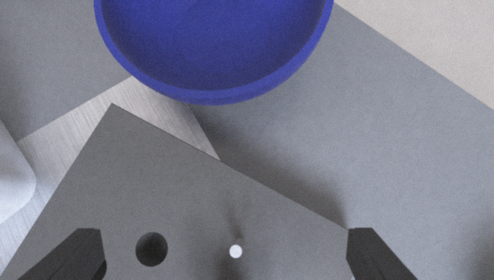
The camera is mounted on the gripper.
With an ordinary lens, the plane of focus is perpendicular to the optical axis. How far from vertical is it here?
~78 degrees

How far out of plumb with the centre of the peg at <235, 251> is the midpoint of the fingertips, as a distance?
~0.9 cm

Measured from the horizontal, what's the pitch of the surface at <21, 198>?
~90 degrees

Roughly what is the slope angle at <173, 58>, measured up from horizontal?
~33 degrees

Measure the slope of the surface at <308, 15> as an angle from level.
~60 degrees

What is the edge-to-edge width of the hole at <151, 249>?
~2.0 cm

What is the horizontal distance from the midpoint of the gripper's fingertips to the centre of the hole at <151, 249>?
~5.3 cm

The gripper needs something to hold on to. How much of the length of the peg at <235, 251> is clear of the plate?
~3.1 cm

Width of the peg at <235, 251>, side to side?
~0.6 cm

